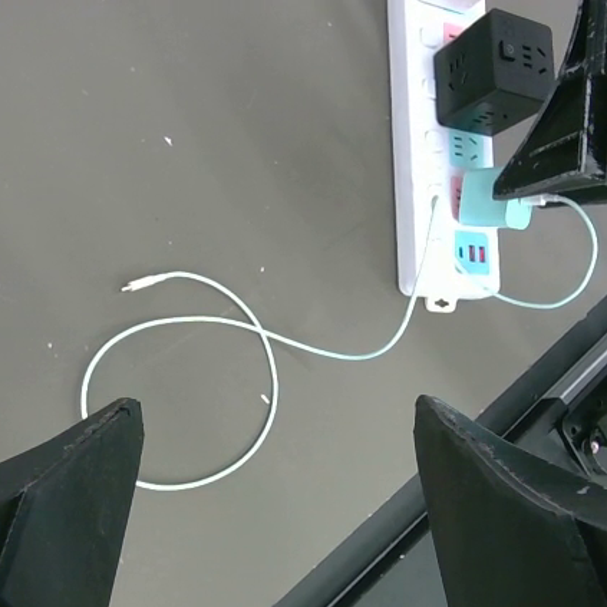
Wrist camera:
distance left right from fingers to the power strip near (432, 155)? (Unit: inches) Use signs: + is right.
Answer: +4.6
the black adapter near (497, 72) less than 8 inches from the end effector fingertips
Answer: no
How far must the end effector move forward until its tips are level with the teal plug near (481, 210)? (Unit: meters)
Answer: 0.250
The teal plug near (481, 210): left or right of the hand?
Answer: right
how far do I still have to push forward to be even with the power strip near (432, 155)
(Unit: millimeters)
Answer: 298
